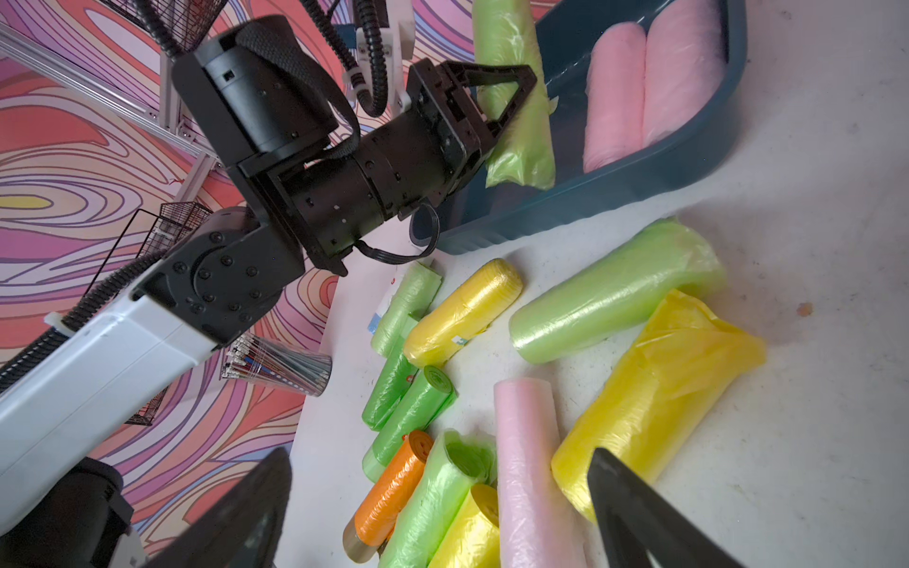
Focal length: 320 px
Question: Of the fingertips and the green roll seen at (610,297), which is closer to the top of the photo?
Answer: The green roll seen at (610,297).

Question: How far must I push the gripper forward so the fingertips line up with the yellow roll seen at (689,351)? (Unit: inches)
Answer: Roughly 3.3 inches.

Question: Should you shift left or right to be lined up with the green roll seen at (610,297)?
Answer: Right.

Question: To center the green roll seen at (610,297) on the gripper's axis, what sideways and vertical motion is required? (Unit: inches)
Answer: 4.9 inches right and 1.0 inches down.

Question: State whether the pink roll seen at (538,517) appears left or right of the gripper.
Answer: Right.

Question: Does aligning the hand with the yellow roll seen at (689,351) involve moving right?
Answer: Yes.

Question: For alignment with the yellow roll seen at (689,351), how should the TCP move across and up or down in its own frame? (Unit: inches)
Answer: 5.5 inches right and 1.0 inches down.

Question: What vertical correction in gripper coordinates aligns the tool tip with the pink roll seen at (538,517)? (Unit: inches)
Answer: 5.7 inches down.

